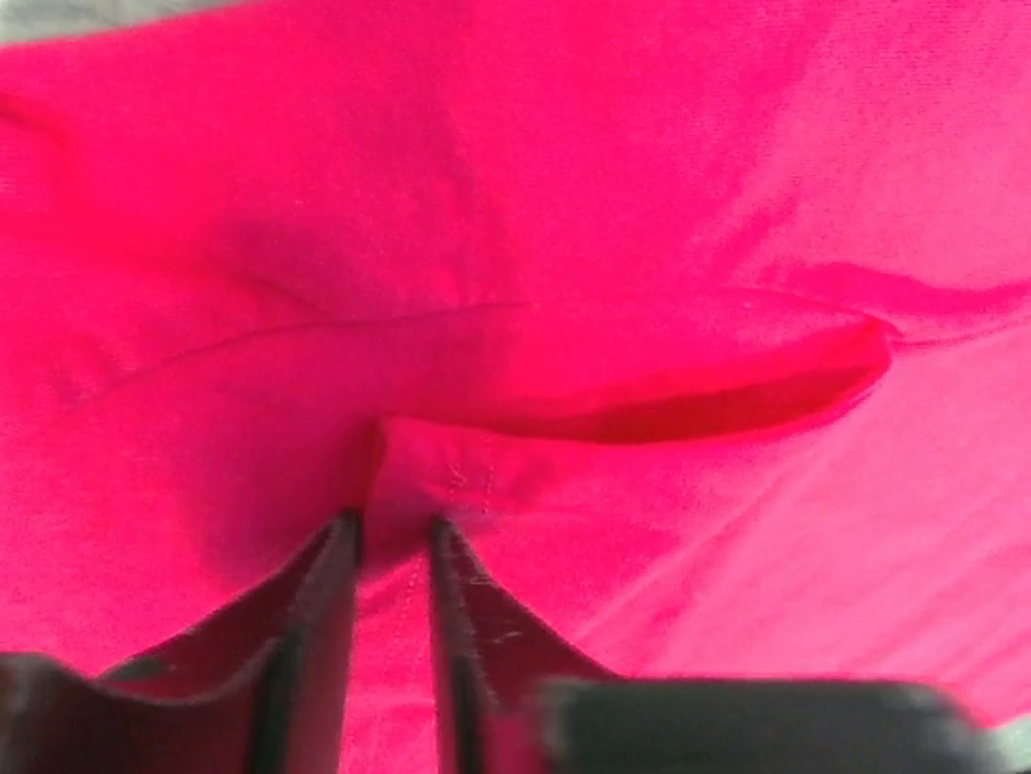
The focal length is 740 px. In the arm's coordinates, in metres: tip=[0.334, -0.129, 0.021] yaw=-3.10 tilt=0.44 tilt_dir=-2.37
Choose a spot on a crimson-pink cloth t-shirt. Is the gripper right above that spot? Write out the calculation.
Crimson-pink cloth t-shirt: at (425, 270)
Where the gripper would land: (387, 522)
Gap right in the image ~ 0.008 m
Gap up in the image ~ 0.053 m
Image right, in the arm's axes = (cos(yaw), sin(yaw)) = (cos(-3.10), sin(-3.10)) = (-0.999, -0.042)
Image up, in the arm's axes = (-sin(yaw), cos(yaw)) = (0.042, -0.999)
Move = gap right * image right + gap up * image up = 0.008 * (-0.999, -0.042) + 0.053 * (0.042, -0.999) = (-0.006, -0.053) m
Target = tip + move = (0.334, -0.129) + (-0.006, -0.053) = (0.328, -0.182) m
Length of the move = sqrt((-0.006)**2 + (-0.053)**2) = 0.053 m
Lined up (within 0.02 m)? 0.053 >= 0.02, so no
